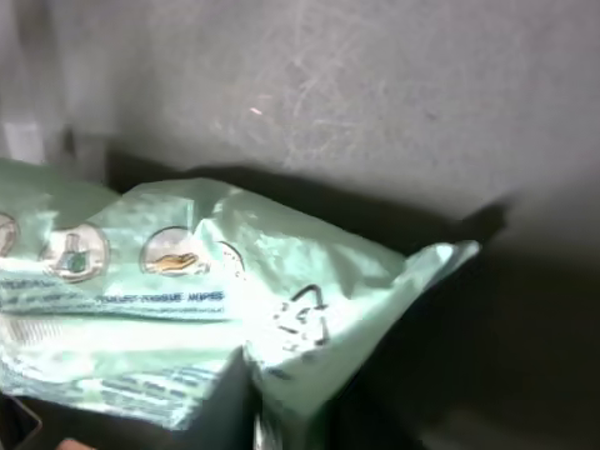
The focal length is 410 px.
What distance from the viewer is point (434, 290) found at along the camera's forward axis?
3.39 inches

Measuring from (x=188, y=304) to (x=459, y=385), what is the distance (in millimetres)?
63

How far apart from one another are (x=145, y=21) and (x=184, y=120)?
22mm

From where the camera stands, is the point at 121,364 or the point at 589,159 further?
the point at 121,364

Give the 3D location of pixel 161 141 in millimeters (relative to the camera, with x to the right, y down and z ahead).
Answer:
(-34, -20, 97)

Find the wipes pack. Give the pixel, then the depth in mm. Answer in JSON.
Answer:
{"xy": [183, 311], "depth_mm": 87}

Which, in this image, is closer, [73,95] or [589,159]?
[589,159]

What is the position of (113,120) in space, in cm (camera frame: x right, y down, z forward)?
(-4.7, -2.6, 10.0)

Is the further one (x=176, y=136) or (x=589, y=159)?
(x=176, y=136)

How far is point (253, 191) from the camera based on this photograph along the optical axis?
93mm

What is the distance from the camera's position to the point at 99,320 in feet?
0.297

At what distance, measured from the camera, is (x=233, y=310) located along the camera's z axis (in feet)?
0.275

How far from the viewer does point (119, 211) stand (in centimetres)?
8.8

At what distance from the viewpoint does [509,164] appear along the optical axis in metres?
0.073

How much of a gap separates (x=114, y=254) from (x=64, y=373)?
36 millimetres

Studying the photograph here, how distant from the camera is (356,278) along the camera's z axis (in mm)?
75

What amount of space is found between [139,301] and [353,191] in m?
0.052

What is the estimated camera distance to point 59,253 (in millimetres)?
88
